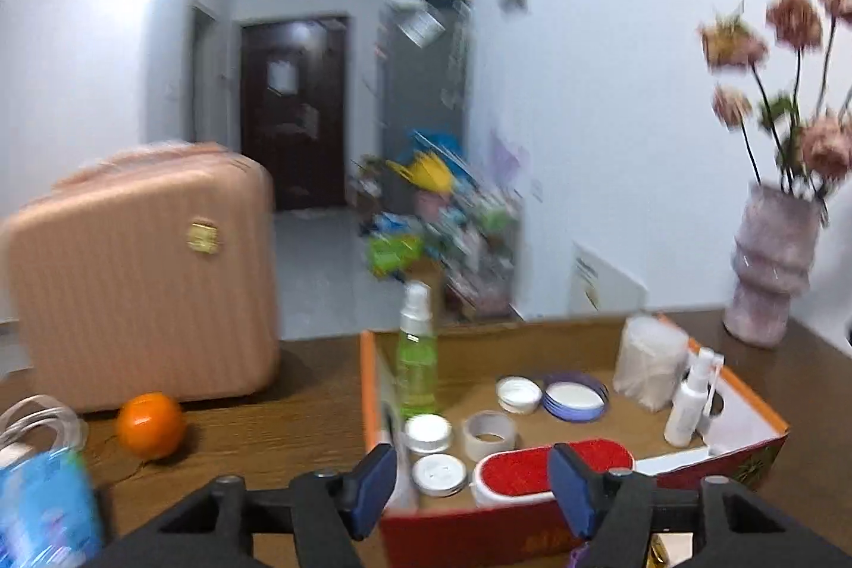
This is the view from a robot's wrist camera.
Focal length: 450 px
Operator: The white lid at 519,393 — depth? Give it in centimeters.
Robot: It's 43 centimetres away.
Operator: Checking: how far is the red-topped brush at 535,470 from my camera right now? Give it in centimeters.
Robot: Roughly 32 centimetres from the viewpoint.
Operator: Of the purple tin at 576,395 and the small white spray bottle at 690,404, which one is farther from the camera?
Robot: I'd go with the purple tin.
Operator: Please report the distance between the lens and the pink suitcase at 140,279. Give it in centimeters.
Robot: It's 31 centimetres away.
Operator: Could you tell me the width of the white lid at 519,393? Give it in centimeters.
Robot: I'd estimate 5 centimetres.
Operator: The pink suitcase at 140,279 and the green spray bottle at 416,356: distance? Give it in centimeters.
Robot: The distance is about 27 centimetres.
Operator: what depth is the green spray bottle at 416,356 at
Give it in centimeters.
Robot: Depth: 38 centimetres.
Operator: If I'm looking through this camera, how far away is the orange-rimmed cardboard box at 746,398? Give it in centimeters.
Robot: Its depth is about 35 centimetres.
